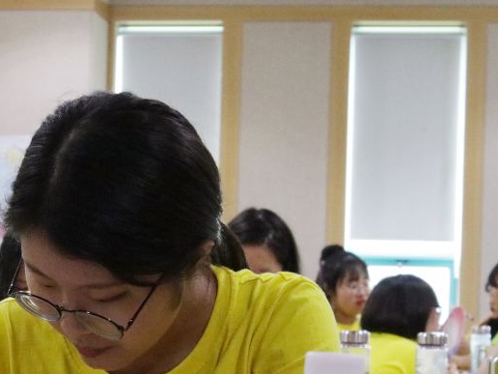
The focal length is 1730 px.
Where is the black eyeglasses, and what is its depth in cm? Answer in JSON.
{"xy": [79, 315], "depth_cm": 146.4}
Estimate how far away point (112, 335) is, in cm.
147.5
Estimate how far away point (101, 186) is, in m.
1.394
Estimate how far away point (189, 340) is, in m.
1.603
